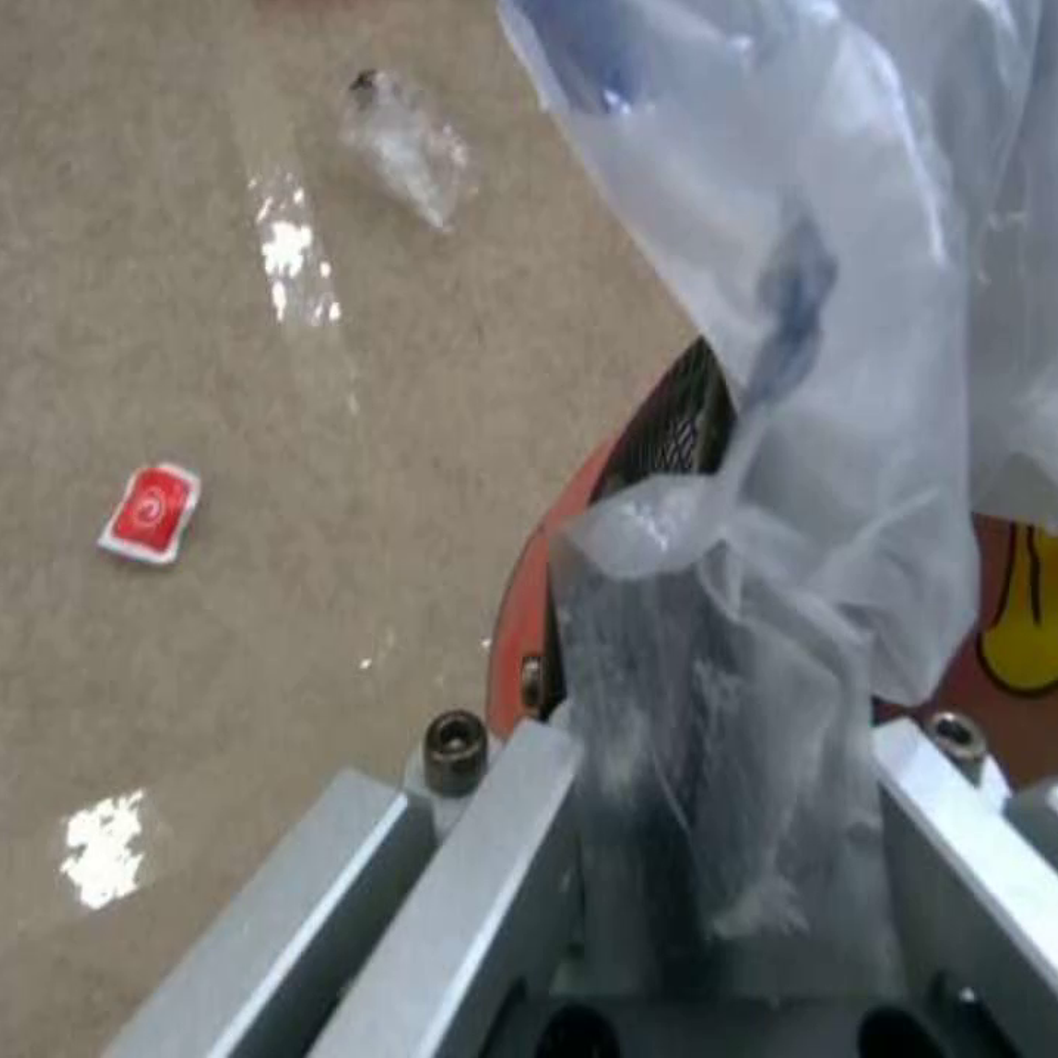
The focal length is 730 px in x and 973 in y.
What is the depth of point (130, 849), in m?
0.406
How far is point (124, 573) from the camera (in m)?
0.450
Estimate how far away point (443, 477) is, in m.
0.534
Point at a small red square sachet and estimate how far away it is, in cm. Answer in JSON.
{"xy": [149, 521], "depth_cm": 45.5}
